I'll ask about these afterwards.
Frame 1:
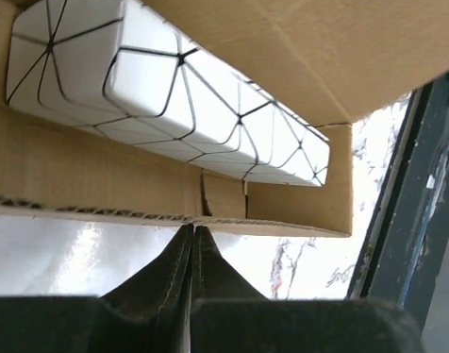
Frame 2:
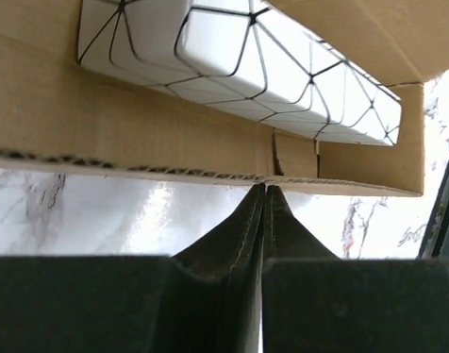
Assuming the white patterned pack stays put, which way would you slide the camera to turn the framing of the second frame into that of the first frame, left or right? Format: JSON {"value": "right"}
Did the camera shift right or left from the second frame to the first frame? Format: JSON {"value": "right"}
